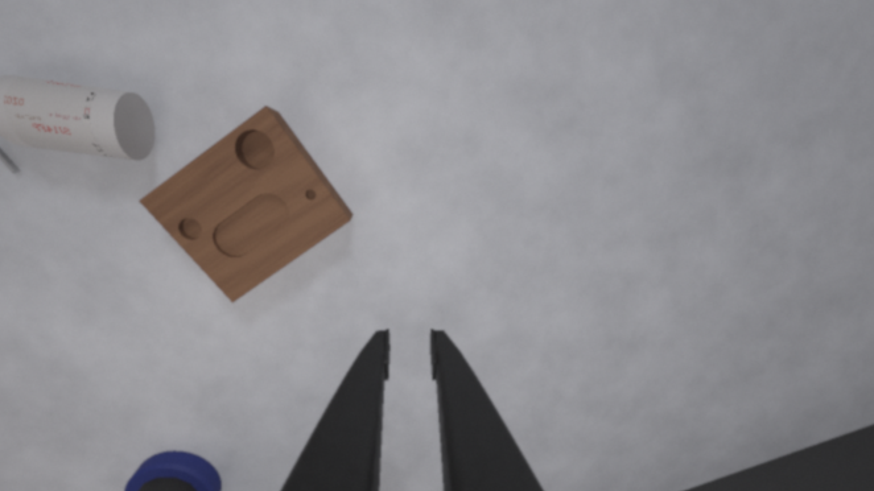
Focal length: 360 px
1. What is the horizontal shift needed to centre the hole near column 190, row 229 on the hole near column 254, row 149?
~0.082 metres
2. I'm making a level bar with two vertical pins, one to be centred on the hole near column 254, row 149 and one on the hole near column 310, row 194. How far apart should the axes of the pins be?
~0.051 metres
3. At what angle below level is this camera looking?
~74°
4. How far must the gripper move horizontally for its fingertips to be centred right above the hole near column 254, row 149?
~0.135 metres
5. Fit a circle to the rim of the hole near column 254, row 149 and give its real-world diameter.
~0.029 metres
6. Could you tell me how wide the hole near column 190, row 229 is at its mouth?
~0.018 metres
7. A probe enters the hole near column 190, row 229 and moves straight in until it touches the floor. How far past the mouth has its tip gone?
~0.007 metres
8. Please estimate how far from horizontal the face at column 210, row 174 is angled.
~0°
